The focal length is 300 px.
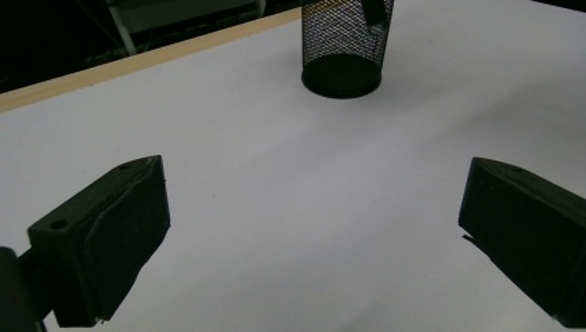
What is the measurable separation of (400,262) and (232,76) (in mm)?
257

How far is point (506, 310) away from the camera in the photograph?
155mm

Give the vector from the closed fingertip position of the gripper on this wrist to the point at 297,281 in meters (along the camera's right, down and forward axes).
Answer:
(-0.007, 0.063, 0.059)

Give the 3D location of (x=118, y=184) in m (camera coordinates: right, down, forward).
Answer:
(-0.043, 0.004, 0.073)

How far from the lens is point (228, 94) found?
30.8cm

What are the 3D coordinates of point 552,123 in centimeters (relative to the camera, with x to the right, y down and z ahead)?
(22.2, -3.7, 25.5)

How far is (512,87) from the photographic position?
0.30 meters

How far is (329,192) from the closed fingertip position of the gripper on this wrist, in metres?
0.10

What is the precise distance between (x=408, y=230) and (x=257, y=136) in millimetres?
142

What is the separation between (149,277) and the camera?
17.5cm

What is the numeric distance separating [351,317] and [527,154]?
0.628 feet

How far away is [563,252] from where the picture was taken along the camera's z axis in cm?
6.2

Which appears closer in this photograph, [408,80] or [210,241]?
[210,241]

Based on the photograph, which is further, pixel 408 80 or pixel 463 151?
pixel 408 80

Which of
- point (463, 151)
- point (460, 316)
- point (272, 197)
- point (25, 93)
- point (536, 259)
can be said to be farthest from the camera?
point (25, 93)

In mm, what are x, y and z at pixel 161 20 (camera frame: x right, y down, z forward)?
(-654, -724, 1474)

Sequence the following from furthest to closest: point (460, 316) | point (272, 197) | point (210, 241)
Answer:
point (272, 197)
point (210, 241)
point (460, 316)

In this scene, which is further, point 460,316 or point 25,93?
point 25,93

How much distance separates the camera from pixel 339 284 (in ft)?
0.55

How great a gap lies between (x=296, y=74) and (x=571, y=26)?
370 millimetres

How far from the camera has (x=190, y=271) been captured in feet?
0.58

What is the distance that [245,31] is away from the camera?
42.9 cm

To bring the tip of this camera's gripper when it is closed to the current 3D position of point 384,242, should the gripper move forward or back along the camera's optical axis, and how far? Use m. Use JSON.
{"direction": "forward", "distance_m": 0.073}

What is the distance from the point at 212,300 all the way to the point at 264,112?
17.3cm

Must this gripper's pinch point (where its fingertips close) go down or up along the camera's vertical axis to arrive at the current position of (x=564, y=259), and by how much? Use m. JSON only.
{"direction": "down", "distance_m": 0.017}

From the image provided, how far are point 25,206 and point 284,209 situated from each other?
188 millimetres

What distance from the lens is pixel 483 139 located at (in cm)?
24.6
